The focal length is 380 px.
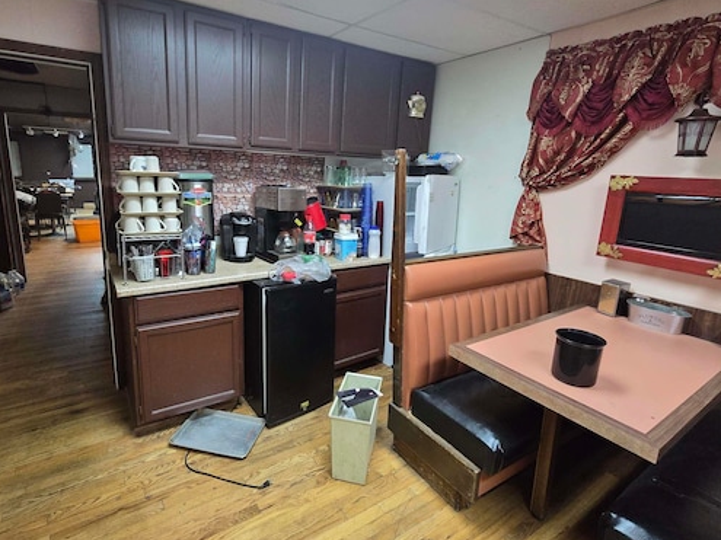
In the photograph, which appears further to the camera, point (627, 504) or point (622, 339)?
point (622, 339)

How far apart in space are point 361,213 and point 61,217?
24.9 ft

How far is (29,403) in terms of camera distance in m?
2.22

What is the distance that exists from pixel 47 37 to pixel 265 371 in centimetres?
216

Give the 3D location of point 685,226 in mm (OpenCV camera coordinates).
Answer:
(1601, -228, 1975)

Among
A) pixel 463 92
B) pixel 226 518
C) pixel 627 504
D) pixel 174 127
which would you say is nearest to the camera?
pixel 627 504

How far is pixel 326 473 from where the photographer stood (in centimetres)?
191

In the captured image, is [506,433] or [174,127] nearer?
[506,433]

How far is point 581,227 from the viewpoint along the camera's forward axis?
2395 mm

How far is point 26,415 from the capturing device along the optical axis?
6.95ft

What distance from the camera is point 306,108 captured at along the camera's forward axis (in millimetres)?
2454

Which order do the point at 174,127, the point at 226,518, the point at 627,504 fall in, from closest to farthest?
the point at 627,504, the point at 226,518, the point at 174,127

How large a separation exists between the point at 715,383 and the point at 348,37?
2561 millimetres

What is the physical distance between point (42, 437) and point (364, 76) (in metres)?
2.95

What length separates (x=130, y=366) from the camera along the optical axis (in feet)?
6.31

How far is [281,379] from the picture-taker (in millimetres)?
2161

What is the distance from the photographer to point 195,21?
1952 millimetres

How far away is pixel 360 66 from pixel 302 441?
2469 millimetres

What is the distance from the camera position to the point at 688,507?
132 cm

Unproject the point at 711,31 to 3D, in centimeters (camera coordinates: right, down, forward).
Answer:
(161, -111, 177)

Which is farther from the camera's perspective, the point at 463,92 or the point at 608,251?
the point at 463,92

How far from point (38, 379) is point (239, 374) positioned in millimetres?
1472

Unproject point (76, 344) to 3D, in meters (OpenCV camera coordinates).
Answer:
(-2.31, 0.59, 2.96)
